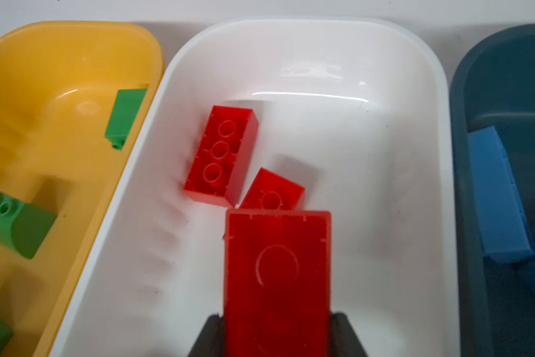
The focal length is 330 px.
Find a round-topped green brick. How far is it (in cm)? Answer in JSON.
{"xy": [17, 224], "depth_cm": 22.0}
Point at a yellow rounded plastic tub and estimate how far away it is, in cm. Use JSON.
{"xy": [73, 26], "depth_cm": 24.7}
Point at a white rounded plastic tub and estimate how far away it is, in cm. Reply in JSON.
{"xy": [316, 26], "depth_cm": 20.9}
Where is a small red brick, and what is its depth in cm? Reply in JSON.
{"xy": [272, 191], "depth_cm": 20.0}
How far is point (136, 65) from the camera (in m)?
0.258
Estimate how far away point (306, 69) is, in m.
0.237
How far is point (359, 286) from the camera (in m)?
0.191
